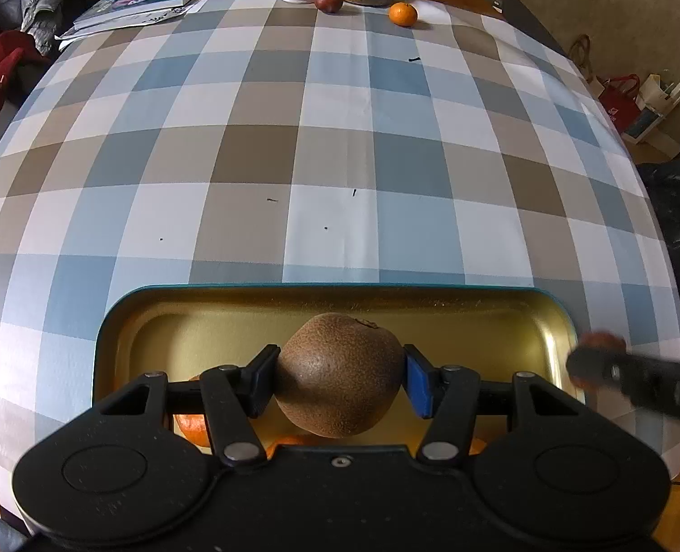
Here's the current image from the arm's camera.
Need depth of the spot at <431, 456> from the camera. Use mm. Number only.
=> 58
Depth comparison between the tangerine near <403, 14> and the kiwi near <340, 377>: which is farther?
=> tangerine
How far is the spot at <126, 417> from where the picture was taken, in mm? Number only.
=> 63
